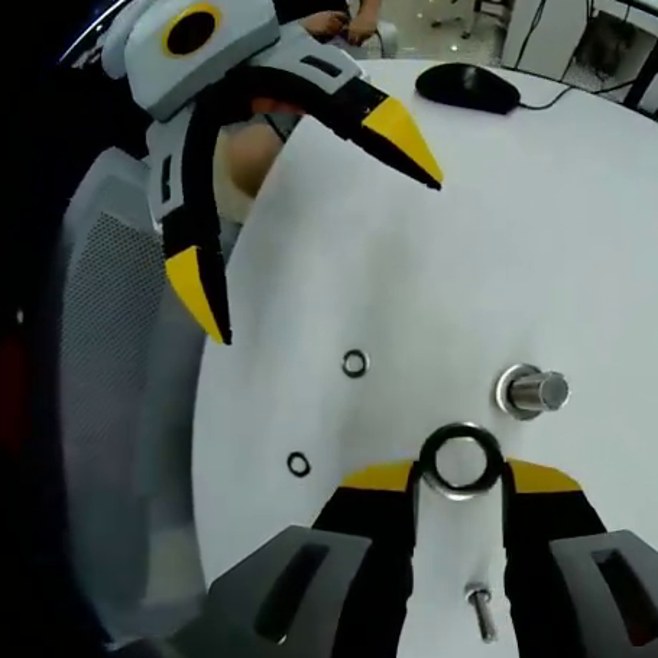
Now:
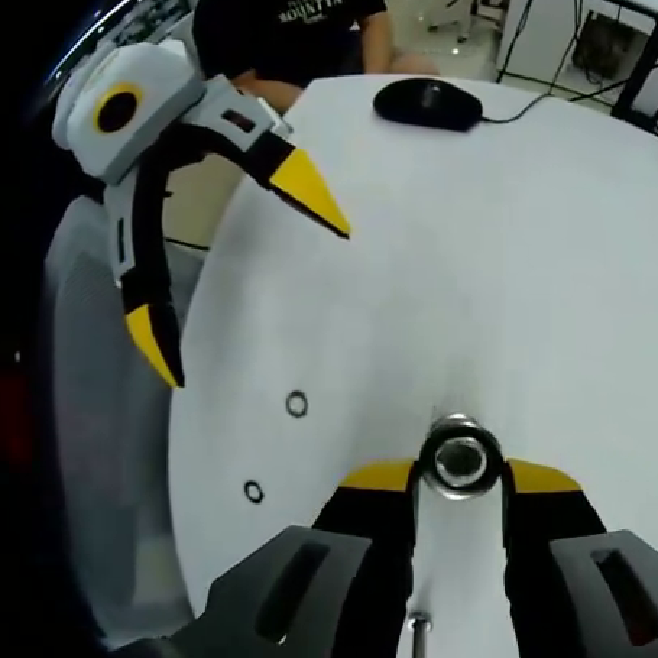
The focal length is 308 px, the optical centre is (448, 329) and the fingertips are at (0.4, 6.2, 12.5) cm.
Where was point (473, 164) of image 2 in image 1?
[512, 148]
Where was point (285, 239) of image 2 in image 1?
[331, 209]
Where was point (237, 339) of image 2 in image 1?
[283, 304]
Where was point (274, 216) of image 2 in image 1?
[319, 186]
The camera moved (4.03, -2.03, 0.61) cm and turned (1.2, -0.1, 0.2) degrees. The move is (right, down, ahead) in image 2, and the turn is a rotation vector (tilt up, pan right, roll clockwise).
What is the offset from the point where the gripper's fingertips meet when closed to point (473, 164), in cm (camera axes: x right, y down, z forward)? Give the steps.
Same point in image 1: (512, 148)
Lens distortion: too large to triangulate
Estimated depth ≈ 24.4 cm
Right of the camera ≈ 2.3 cm
Down from the camera ≈ -14.6 cm
From the fingertips = (right, down, depth) − fingertips = (2.3, -14.6, 24.4) − (0.4, 6.2, 12.5) = (1.9, -20.8, 11.9) cm
Is that point where the fingertips would close? no
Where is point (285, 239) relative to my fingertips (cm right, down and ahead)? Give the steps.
Same point in image 1: (331, 209)
Lens distortion: too large to triangulate
Estimated depth ≈ 22.1 cm
Right of the camera ≈ -13.4 cm
Down from the camera ≈ -7.4 cm
From the fingertips = (right, down, depth) − fingertips = (-13.4, -7.4, 22.1) − (0.4, 6.2, 12.5) = (-13.8, -13.6, 9.6) cm
Is that point where the fingertips would close? no
